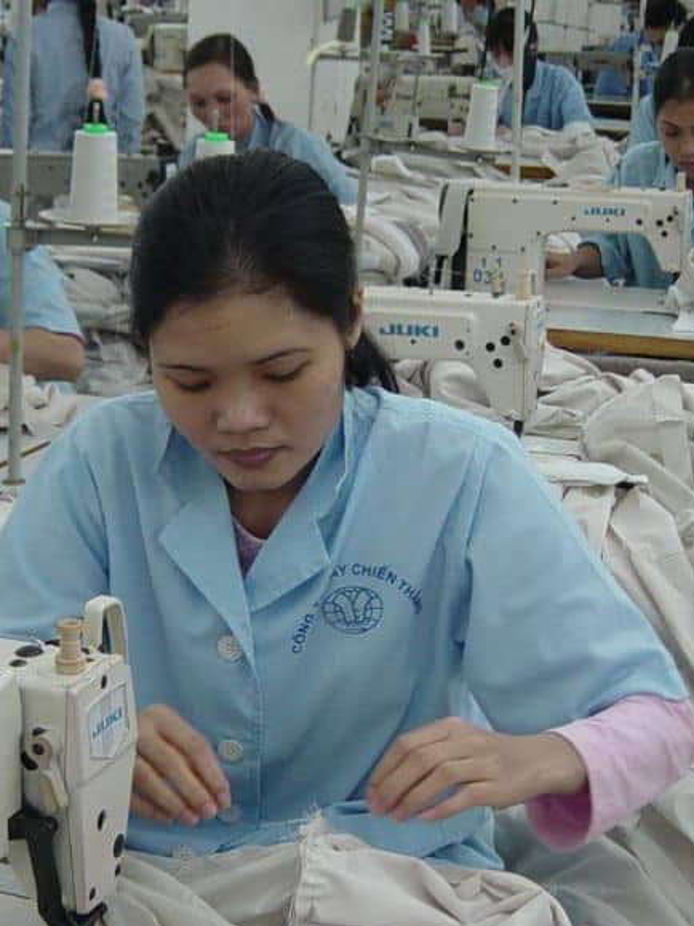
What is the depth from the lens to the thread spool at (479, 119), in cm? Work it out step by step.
Edge pixels: (486, 82), (477, 149)
Real size parallel to the image plane ≈ 18.5 cm
Size in the image = sqrt((486 - 477)^2 + (149 - 82)^2) = 68 px
Focal length ≈ 1610 px
Depth = focal length * real size / size in the image = 1610 * 18.5 / 68 = 438.0 cm
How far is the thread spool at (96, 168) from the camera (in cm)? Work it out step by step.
Edge pixels: (91, 123), (91, 225)
Real size parallel to the image plane ≈ 15.4 cm
Size in the image = 225 - 123 = 102 px
Depth = focal length * real size / size in the image = 1610 * 15.4 / 102 = 243.1 cm
